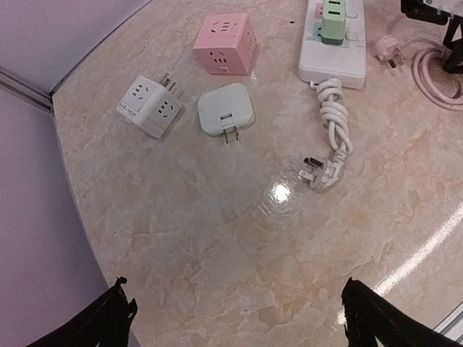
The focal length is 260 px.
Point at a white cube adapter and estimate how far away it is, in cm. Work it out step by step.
Location: (226, 110)
Edges: (200, 123), (252, 105)
Size in the image = √((252 - 200)² + (123 - 105)²) = 55 px
Real size ≈ 6.5 cm
Depth = focal length × real size / size in the image = 260 × 6.5 / 55 = 30.7 cm
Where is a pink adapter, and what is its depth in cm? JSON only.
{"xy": [226, 43], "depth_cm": 26.7}
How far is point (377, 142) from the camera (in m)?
0.25
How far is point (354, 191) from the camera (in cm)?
25.0
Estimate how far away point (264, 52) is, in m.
0.32
